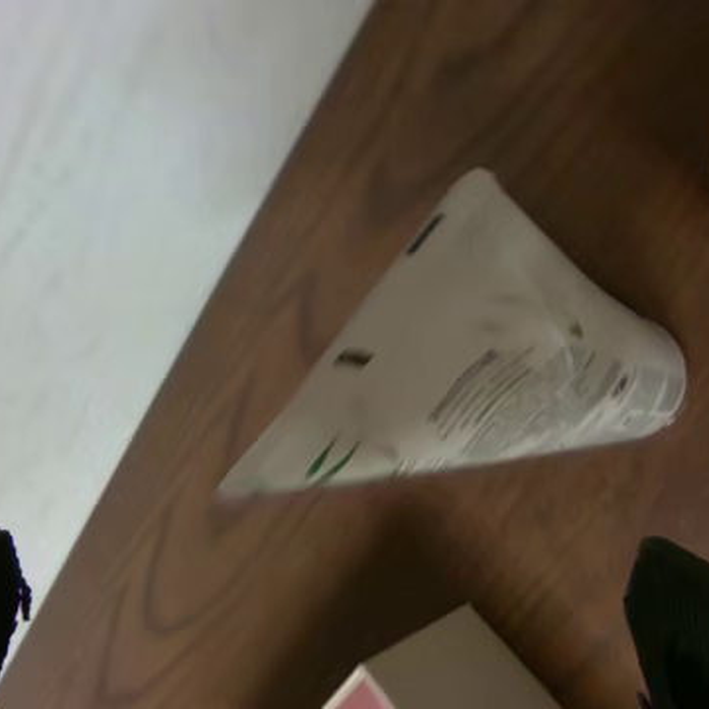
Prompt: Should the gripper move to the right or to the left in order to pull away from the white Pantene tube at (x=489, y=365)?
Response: Left

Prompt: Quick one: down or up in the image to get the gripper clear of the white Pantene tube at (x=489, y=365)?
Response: Down

